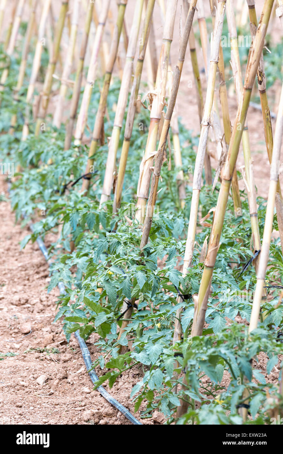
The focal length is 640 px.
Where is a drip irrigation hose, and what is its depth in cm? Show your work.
Location: (84, 344)
Edges: (9, 184), (135, 424)
Size in the image = √((135 - 9)² + (424 - 184)²) = 271 px
Real size ≈ 61.1 cm
Distance from the camera = focal length × real size / size in the image = 640 × 61.1 / 271 = 144.3 cm
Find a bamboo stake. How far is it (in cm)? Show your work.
Location: (178, 159)
Edges: (174, 110), (182, 208)
Size in the image = √((182 - 174)² + (208 - 110)²) = 98 px
Real size ≈ 28.7 cm
Distance from the camera = focal length × real size / size in the image = 640 × 28.7 / 98 = 187.4 cm
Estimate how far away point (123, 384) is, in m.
1.402
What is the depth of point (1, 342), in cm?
154.3
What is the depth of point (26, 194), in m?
1.908
